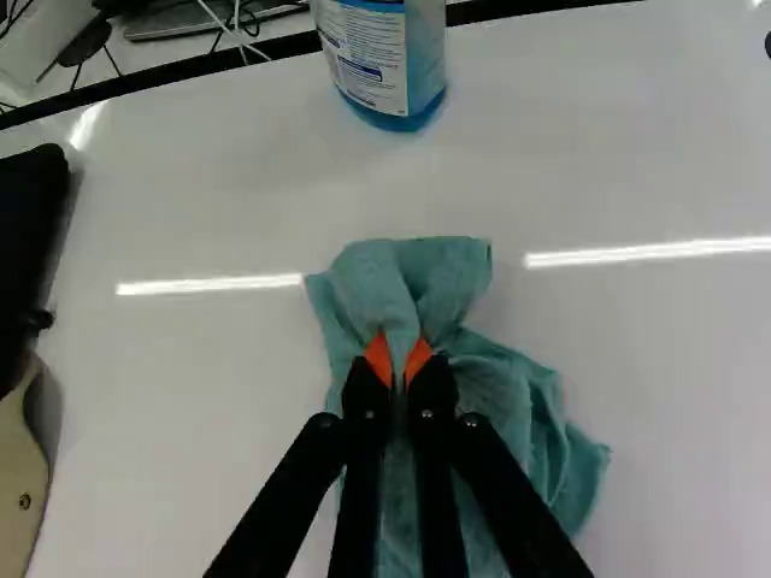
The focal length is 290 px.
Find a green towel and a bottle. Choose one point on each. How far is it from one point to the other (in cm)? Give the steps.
Green towel: pixel (400, 288), depth ≈ 15.2 cm
Bottle: pixel (383, 45), depth ≈ 19.6 cm
Offset in the image plane ≈ 17.0 cm
Depth offset = 19.6 − 15.2 = 4.4 cm
Straight-line distance = √(offset in the image plane² + depth offset²) = √(17.0² + 4.4²) = 17.6 cm
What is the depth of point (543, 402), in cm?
17.3
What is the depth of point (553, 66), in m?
0.267
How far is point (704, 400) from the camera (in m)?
0.180
